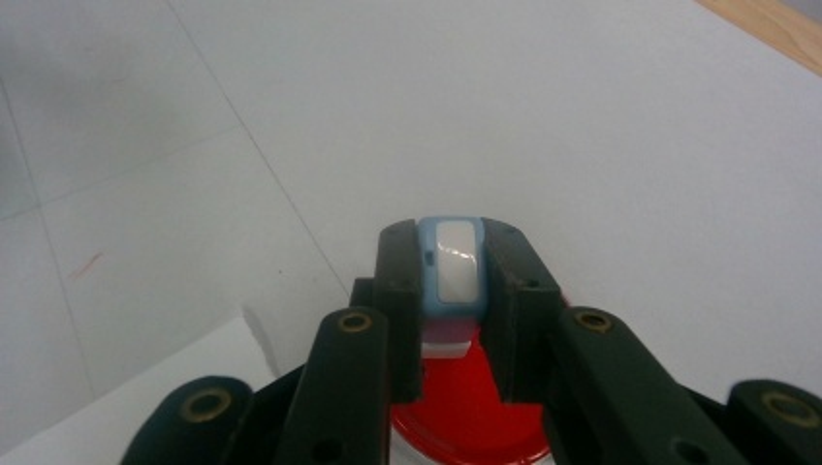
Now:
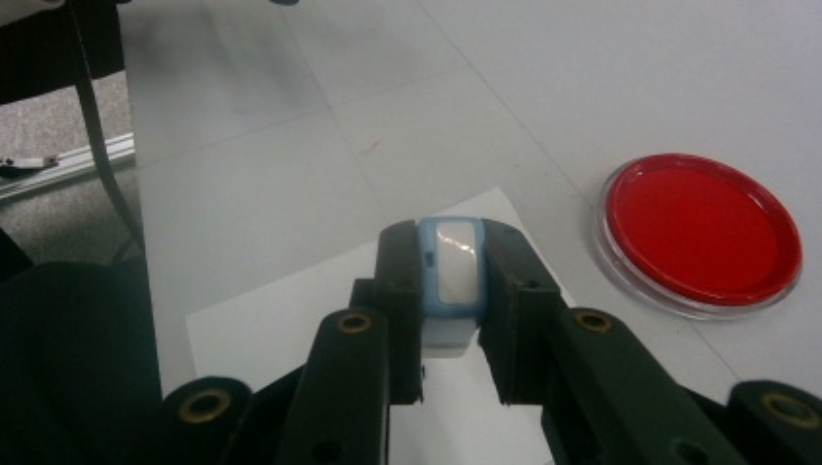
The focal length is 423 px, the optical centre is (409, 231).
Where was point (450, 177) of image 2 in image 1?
[189, 299]
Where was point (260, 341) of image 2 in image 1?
out of view
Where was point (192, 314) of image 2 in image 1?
out of view
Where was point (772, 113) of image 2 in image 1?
[587, 164]
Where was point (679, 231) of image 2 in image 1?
[454, 363]
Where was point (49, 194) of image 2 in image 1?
out of view
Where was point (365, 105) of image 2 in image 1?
[91, 198]
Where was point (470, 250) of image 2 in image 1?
moved
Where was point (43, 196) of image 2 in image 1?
out of view
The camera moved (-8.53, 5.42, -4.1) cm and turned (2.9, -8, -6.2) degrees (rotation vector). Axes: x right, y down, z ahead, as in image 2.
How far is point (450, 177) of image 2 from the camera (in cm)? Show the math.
In image 1: (189, 299)
Lens distortion: small
Corrected for the turn = (189, 299) rotated by (-2.9, 8, 6.2) degrees = (251, 296)
Shift in x = 251 - 450 = -199 px
Pixels from centre = 251 - 409 = -158 px
Depth = (focal length · move right - pixels from centre · move ahead) / shift = (423 · (-8.53) - (-158) · (-4.1)) / (-199) = (-3608.19 - 647.8) / (-199) = -4255.99 / (-199) = 21.4 cm
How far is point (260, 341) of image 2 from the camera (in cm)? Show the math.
In image 1: out of view, so can't triangulate
Depth ≈ 16.8 cm
